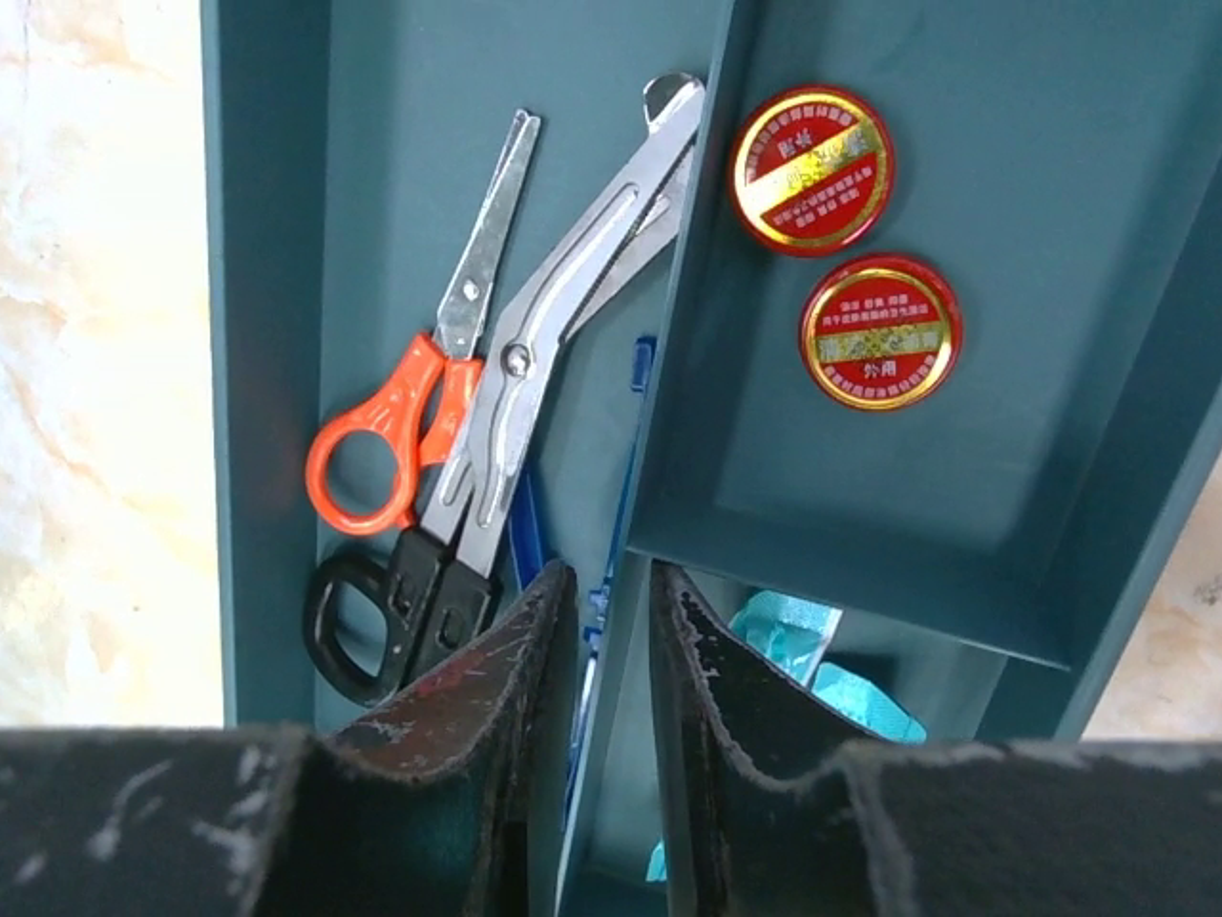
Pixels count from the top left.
The physical width of the lid at pixel [879, 314] comes out to 1.0 in.
Looking through the camera, the lid at pixel [879, 314] is about 5.3 in away.
The teal compartment tray at pixel [1131, 134] is at a depth of 4.8 in.
